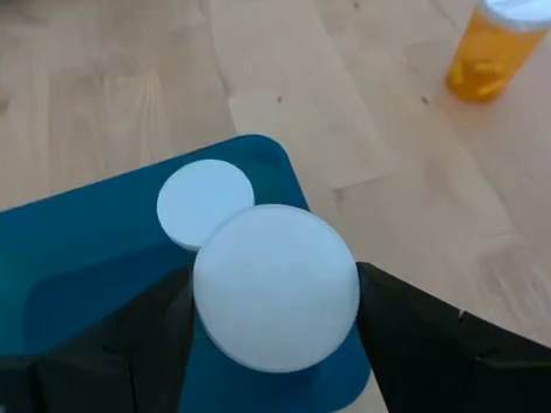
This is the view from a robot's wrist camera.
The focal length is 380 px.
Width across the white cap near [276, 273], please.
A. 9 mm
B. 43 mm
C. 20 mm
B. 43 mm

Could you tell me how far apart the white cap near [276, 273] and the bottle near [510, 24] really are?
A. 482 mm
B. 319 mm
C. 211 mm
C. 211 mm

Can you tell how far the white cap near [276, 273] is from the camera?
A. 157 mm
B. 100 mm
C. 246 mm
B. 100 mm

